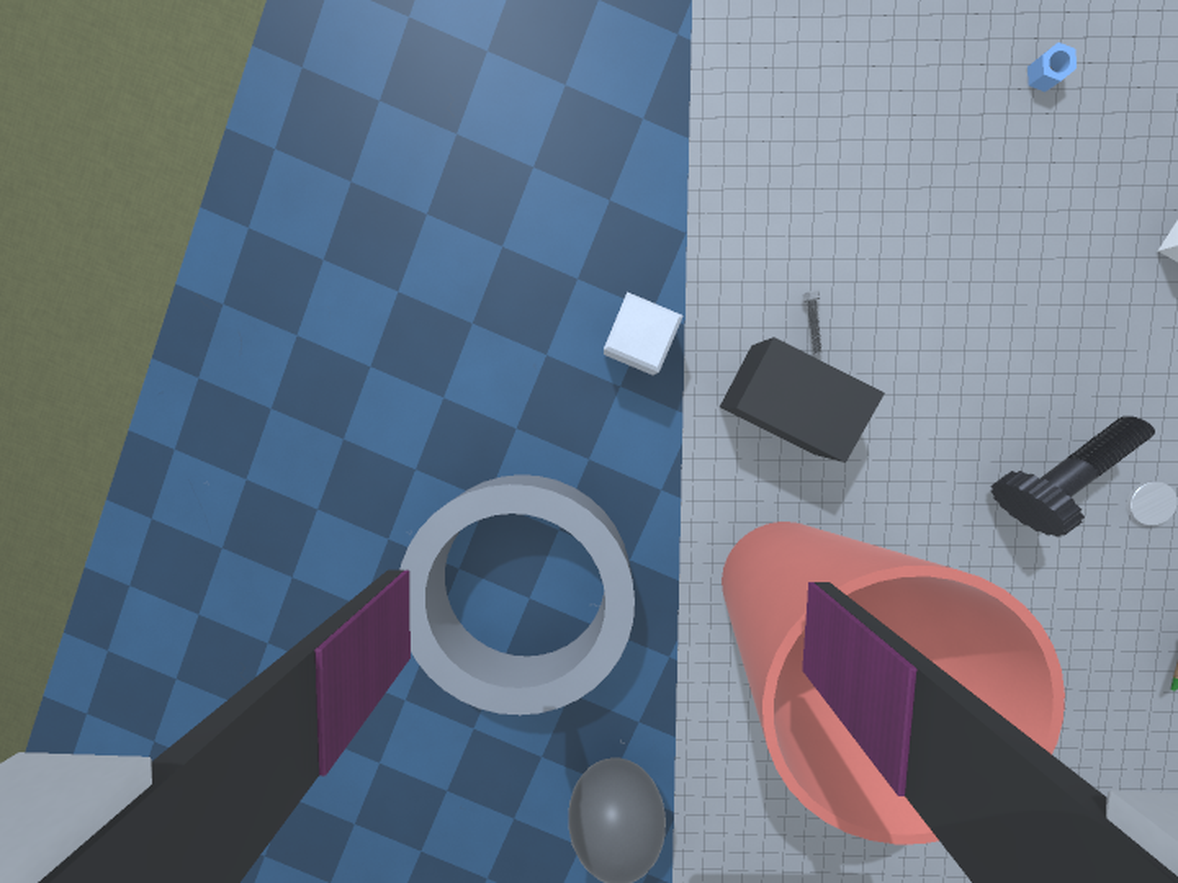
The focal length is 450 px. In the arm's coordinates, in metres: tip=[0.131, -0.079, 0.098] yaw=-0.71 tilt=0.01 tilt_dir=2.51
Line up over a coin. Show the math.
Coin: pixel (1152, 502)
Going straight down, the gripper lands at: (604, 527)
Gap right in the picture ~ 0.243 m
Gap up in the picture ~ 0.014 m
Picture right, in the arm's axes = (cos(yaw), sin(yaw)) = (cos(-0.71), sin(-0.71)) = (0.758, -0.652)
Picture up, in the arm's axes = (-sin(yaw), cos(yaw)) = (0.652, 0.758)
Move = gap right * picture right + gap up * picture up = 0.243 * (0.758, -0.652) + 0.014 * (0.652, 0.758) = (0.193, -0.148) m
Goal = tip + move = (0.131, -0.079) + (0.193, -0.148) = (0.324, -0.227) m
Distance to move = sqrt(0.193**2 + (-0.148)**2) = 0.243 m
Lined up already (within 0.02 m)? 0.243 >= 0.02, so no
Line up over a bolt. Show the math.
Bolt: pixel (813, 319)
Going straight down, the gripper lands at: (604, 527)
Gap right in the picture ~ 0.088 m
Gap up in the picture ~ 0.090 m
Picture right, in the arm's axes = (cos(yaw), sin(yaw)) = (cos(-0.71), sin(-0.71)) = (0.758, -0.652)
Picture up, in the arm's axes = (-sin(yaw), cos(yaw)) = (0.652, 0.758)
Move = gap right * picture right + gap up * picture up = 0.088 * (0.758, -0.652) + 0.090 * (0.652, 0.758) = (0.125, 0.011) m
Goal = tip + move = (0.131, -0.079) + (0.125, 0.011) = (0.256, -0.068) m
Distance to move = sqrt(0.125**2 + 0.011**2) = 0.125 m
Lined up already (within 0.02 m)? 0.125 >= 0.02, so no
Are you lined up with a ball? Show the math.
Ball: pixel (617, 821)
Going straight down, the gripper lands at: (604, 527)
Gap right in the picture ~ 0.009 m
Gap up in the picture ~ -0.116 m
Picture right, in the arm's axes = (cos(yaw), sin(yaw)) = (cos(-0.71), sin(-0.71)) = (0.758, -0.652)
Picture up, in the arm's axes = (-sin(yaw), cos(yaw)) = (0.652, 0.758)
Move = gap right * picture right + gap up * picture up = 0.009 * (0.758, -0.652) + (-0.116) * (0.652, 0.758) = (-0.069, -0.094) m
Goal = tip + move = (0.131, -0.079) + (-0.069, -0.094) = (0.062, -0.173) m
Distance to move = sqrt((-0.069)**2 + (-0.094)**2) = 0.117 m
Lined up (within 0.02 m)? 0.117 >= 0.02, so no
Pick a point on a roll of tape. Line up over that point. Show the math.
Roll of tape: pixel (493, 667)
Going straight down, the gripper lands at: (604, 527)
Gap right in the picture ~ -0.048 m
Gap up in the picture ~ -0.069 m
Picture right, in the arm's axes = (cos(yaw), sin(yaw)) = (cos(-0.71), sin(-0.71)) = (0.758, -0.652)
Picture up, in the arm's axes = (-sin(yaw), cos(yaw)) = (0.652, 0.758)
Move = gap right * picture right + gap up * picture up = -0.048 * (0.758, -0.652) + (-0.069) * (0.652, 0.758) = (-0.081, -0.021) m
Goal = tip + move = (0.131, -0.079) + (-0.081, -0.021) = (0.050, -0.100) m
Distance to move = sqrt((-0.081)**2 + (-0.021)**2) = 0.084 m
Lined up already (within 0.02 m)? 0.084 >= 0.02, so no
